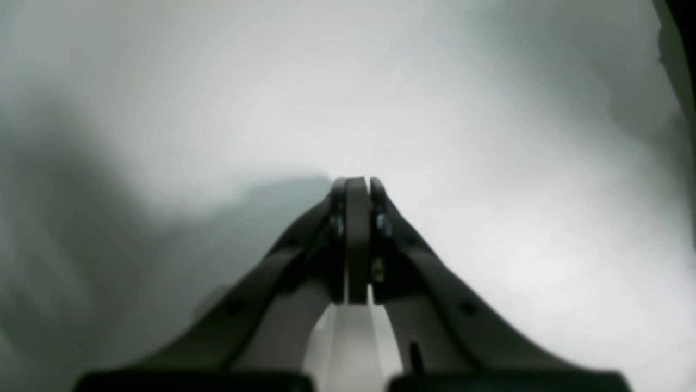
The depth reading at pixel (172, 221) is 0.149 m.
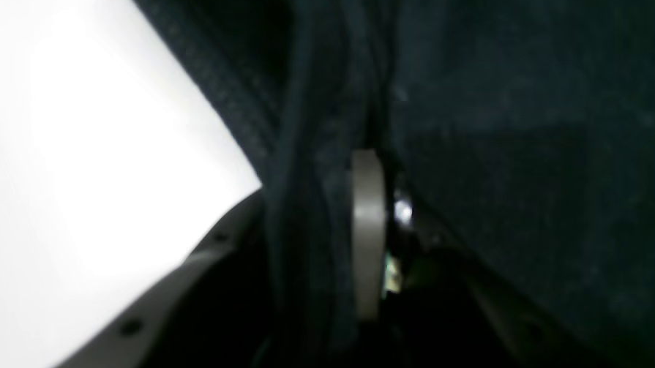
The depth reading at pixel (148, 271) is 0.147 m.
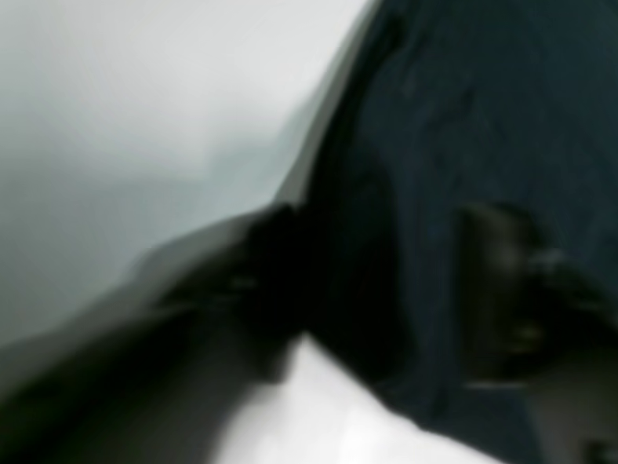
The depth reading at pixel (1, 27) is 0.108 m.
